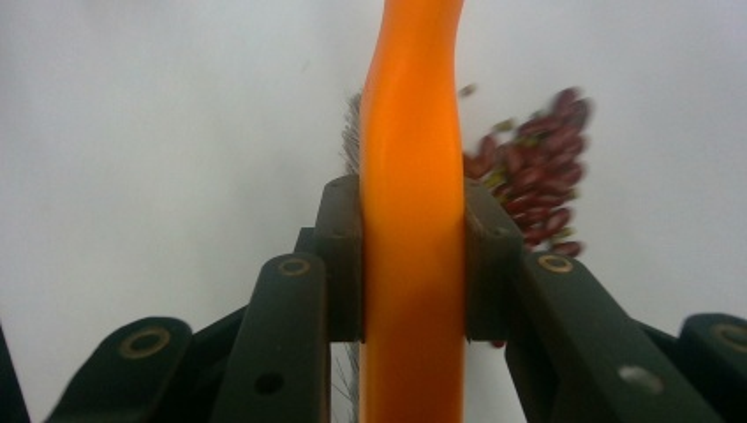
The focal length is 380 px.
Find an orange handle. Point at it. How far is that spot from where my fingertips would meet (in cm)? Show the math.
Where the fingertips would meet: pixel (403, 233), depth: about 11.2 cm
Orange handle: pixel (411, 147), depth: about 8.4 cm
Ahead = object depth - fingertip depth = 8.4 - 11.2 = -2.8 cm
Right of the fingertips: about 0.0 cm
Down from the fingertips: about -2.1 cm
Straight-line distance = sqrt(ahead^2 + right^2 + down^2) = sqrt((-2.8)^2 + 0.0^2 + (-2.1)^2) = 3.5 cm
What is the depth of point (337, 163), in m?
0.18
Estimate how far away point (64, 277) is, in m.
0.20
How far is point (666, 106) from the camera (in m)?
0.16
